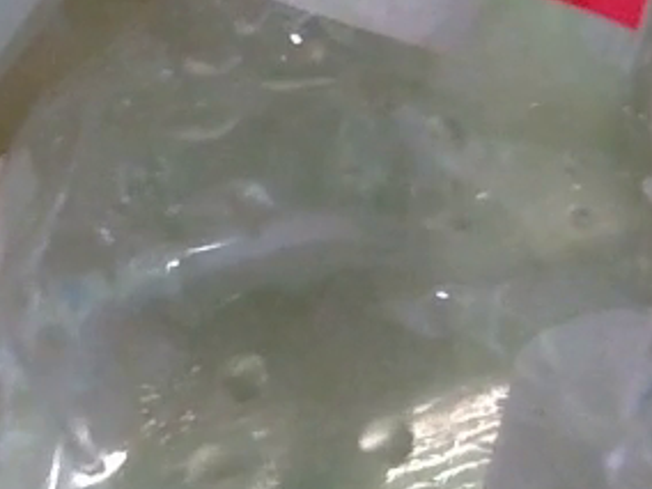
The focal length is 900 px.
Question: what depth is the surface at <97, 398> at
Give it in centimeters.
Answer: 6.4

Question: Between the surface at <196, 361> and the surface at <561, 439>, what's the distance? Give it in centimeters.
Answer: 2.6

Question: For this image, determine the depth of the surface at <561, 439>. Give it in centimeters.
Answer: 6.4

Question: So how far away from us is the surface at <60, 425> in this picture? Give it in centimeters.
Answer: 6.4

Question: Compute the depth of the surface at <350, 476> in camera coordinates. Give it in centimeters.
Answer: 6.3

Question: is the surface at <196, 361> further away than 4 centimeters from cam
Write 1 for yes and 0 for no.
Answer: 1

